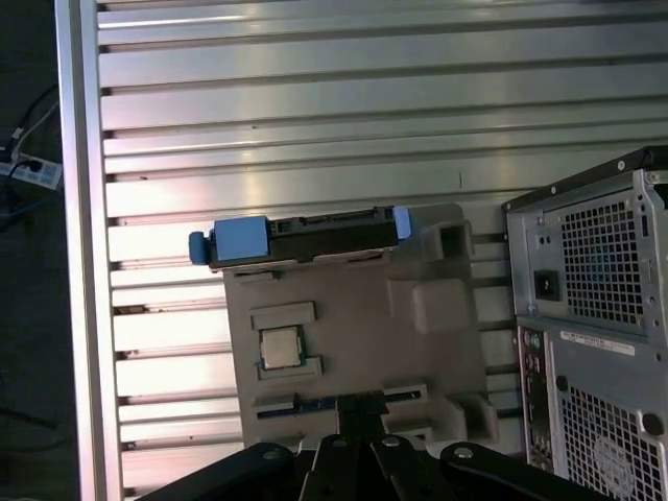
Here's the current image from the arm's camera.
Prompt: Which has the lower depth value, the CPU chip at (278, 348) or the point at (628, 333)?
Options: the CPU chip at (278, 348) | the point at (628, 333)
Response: the point at (628, 333)

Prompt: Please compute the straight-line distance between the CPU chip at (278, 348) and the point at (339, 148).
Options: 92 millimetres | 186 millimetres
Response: 186 millimetres

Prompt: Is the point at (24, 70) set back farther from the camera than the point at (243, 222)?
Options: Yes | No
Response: Yes

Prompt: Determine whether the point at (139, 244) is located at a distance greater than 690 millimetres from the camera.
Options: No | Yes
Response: No

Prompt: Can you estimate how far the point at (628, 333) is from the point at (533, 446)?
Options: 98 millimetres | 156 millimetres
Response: 156 millimetres

